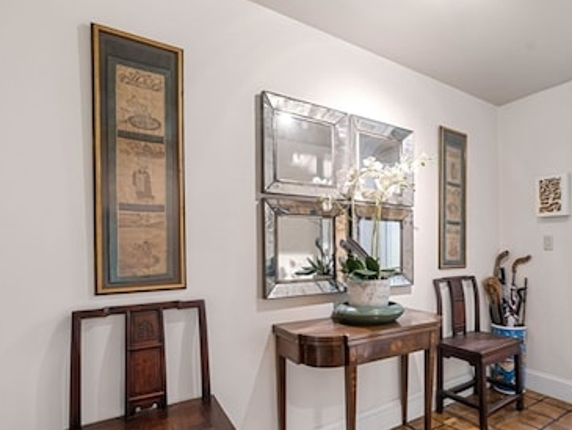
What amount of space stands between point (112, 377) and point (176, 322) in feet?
1.01

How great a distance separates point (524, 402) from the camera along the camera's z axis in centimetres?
234

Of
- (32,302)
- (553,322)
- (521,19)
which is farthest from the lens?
(553,322)

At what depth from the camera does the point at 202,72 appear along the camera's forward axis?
1.93m

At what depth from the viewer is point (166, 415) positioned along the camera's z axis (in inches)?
61.8

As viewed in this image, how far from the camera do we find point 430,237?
252 centimetres

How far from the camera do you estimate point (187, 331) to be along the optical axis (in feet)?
5.84

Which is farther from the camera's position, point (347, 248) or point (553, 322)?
point (553, 322)

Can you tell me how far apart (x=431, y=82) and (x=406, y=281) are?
148 centimetres

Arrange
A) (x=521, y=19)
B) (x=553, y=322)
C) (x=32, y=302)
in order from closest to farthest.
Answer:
1. (x=32, y=302)
2. (x=521, y=19)
3. (x=553, y=322)

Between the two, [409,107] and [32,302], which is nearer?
[32,302]

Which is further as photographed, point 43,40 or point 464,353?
point 464,353

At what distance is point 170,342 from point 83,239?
1.79 ft

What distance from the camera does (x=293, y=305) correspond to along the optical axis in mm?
2009

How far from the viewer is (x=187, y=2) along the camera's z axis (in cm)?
193

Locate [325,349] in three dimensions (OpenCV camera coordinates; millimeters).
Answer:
(192, 612, 1627)

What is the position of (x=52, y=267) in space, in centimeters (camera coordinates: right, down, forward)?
(-84, 21, 162)

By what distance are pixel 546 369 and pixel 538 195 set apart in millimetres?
1394

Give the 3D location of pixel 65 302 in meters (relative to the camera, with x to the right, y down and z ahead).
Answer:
(-0.81, 0.35, 1.62)

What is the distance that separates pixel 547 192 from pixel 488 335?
3.95 ft

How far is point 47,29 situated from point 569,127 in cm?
308

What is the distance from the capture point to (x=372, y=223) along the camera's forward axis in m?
2.24

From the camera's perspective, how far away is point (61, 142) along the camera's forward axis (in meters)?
1.67
